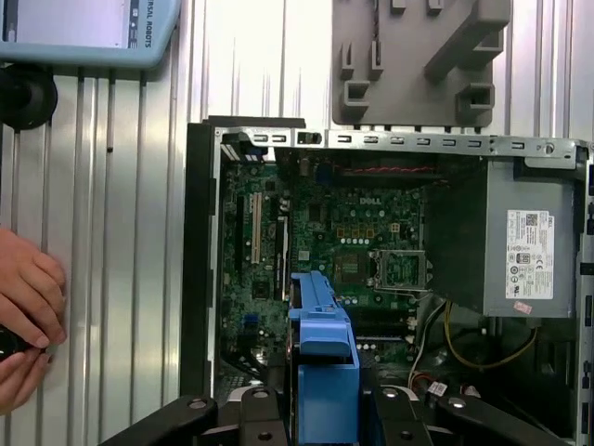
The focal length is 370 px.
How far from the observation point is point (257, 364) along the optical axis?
1.304 ft

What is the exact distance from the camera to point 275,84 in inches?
18.84

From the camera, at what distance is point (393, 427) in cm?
9.5

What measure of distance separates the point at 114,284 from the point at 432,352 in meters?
0.416

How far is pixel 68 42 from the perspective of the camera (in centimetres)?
44.2

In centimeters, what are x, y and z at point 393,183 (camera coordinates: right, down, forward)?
(10.0, -4.4, 37.1)

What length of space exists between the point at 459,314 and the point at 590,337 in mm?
165

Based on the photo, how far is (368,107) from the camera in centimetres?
43.7

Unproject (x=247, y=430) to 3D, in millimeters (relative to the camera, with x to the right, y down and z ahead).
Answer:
(-12, 51, 91)

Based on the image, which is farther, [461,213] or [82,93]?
[82,93]

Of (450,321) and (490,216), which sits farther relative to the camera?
(450,321)

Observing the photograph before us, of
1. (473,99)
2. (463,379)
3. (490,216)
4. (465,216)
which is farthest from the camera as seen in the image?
(473,99)

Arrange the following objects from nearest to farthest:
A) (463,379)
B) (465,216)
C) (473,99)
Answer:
(465,216)
(463,379)
(473,99)

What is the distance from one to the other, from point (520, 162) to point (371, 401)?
0.928ft

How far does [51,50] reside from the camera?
44.1cm

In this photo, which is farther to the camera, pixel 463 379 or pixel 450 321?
pixel 450 321

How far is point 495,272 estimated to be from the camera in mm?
321

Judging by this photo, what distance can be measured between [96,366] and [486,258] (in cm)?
47.4

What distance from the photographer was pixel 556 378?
0.333 metres

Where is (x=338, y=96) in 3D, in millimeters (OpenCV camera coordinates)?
(56, -168, 472)

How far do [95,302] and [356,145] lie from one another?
0.388m

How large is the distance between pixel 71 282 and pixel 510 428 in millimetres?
511

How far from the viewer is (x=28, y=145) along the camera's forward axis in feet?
1.549
